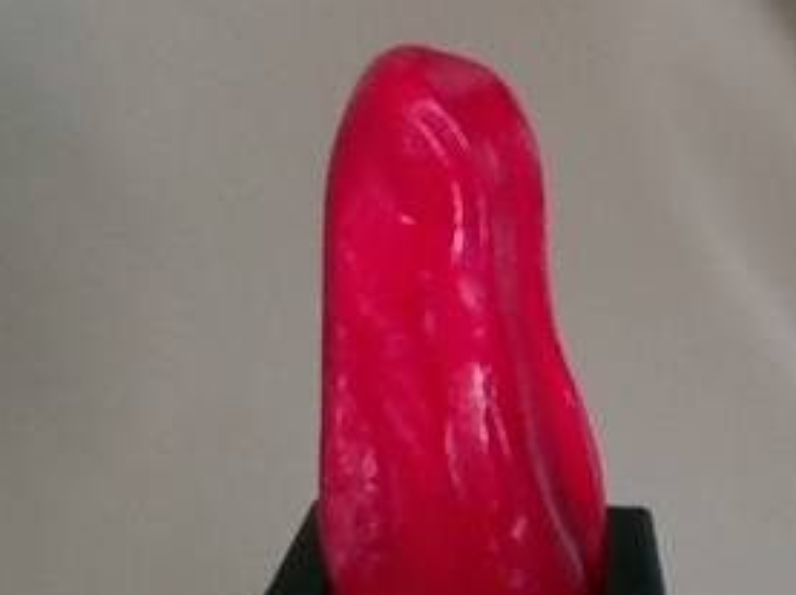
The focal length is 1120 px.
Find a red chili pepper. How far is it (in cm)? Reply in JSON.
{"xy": [461, 501], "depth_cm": 13.1}
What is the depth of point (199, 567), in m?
0.36
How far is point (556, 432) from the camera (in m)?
0.14
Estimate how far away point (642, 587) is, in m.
0.14
